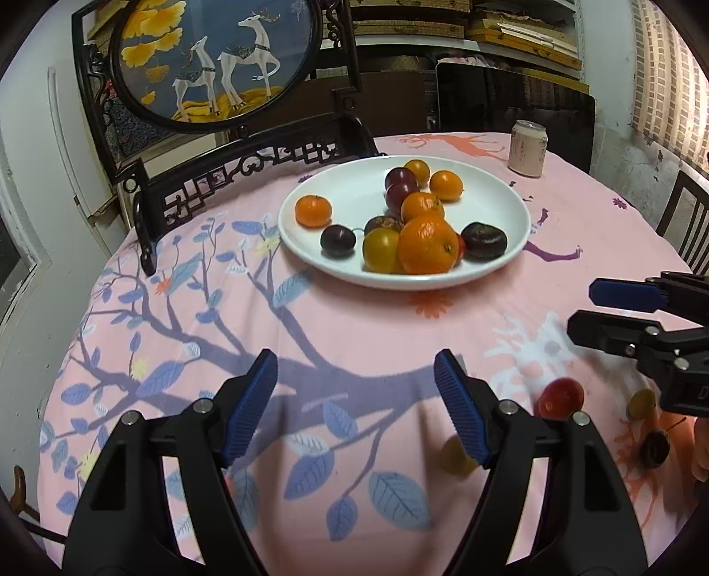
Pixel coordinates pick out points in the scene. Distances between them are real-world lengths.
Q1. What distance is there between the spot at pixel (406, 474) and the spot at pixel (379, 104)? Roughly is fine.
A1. About 116 centimetres apart.

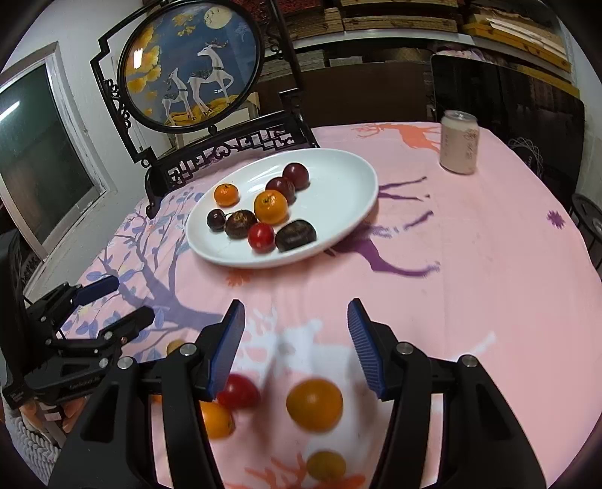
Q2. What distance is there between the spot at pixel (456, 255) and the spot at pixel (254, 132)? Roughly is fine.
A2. About 42 centimetres apart.

